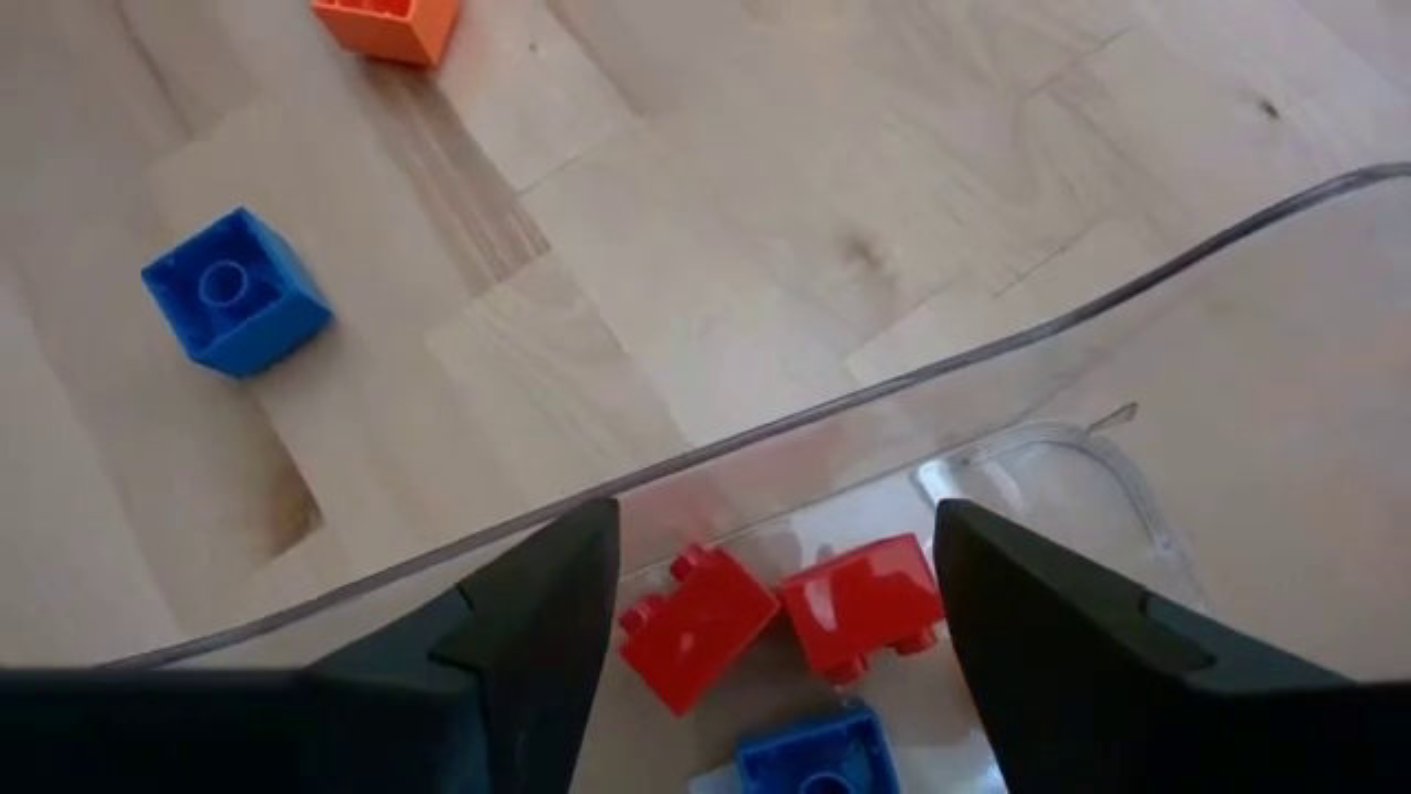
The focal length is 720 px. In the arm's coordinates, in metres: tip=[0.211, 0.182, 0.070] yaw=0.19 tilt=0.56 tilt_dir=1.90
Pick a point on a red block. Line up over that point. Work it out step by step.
Red block: at (693, 627)
Where the gripper would land: (777, 532)
Offset right in the picture ≈ -0.019 m
Offset up in the picture ≈ -0.022 m
Picture right, in the arm's axes = (cos(yaw), sin(yaw)) = (cos(0.19), sin(0.19)) = (0.982, 0.189)
Picture up, in the arm's axes = (-sin(yaw), cos(yaw)) = (-0.189, 0.982)
Move = offset right * picture right + offset up * picture up = -0.019 * (0.982, 0.189) + (-0.022) * (-0.189, 0.982) = (-0.014, -0.025) m
New position = tip + move = (0.211, 0.182) + (-0.014, -0.025) = (0.197, 0.157) m
Distance to move = sqrt((-0.014)^2 + (-0.025)^2) = 0.029 m
Lined up before moving (within 0.02 m)? 0.029 >= 0.02, so no
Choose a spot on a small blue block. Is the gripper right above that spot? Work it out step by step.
Small blue block: at (237, 296)
Where the gripper would land: (777, 532)
Offset right in the picture ≈ -0.143 m
Offset up in the picture ≈ 0.061 m
Picture right, in the arm's axes = (cos(yaw), sin(yaw)) = (cos(0.19), sin(0.19)) = (0.982, 0.189)
Picture up, in the arm's axes = (-sin(yaw), cos(yaw)) = (-0.189, 0.982)
Move = offset right * picture right + offset up * picture up = -0.143 * (0.982, 0.189) + 0.061 * (-0.189, 0.982) = (-0.152, 0.033) m
New position = tip + move = (0.211, 0.182) + (-0.152, 0.033) = (0.059, 0.215) m
Distance to move = sqrt((-0.152)^2 + 0.033^2) = 0.156 m
Lined up (within 0.02 m)? 0.156 >= 0.02, so no
